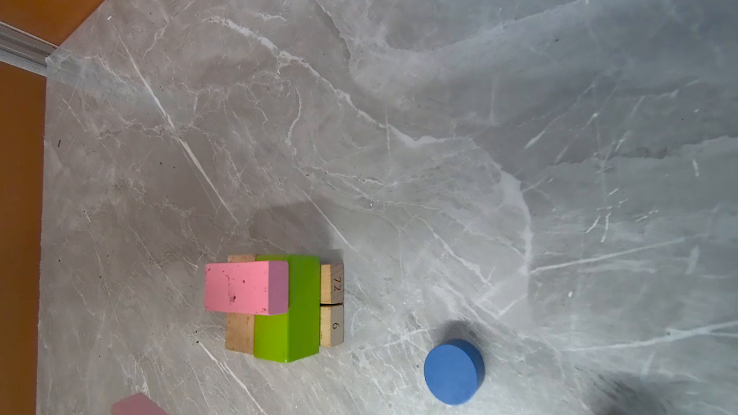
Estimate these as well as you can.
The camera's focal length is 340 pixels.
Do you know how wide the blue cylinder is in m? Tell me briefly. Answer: 0.033 meters, roughly.
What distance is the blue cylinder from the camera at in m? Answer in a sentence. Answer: I'd estimate 0.177 meters.
